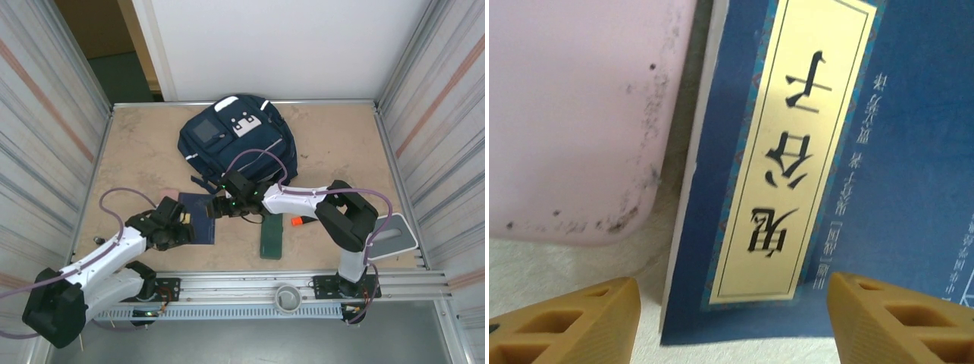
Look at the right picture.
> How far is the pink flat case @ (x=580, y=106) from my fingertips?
approx. 67 mm
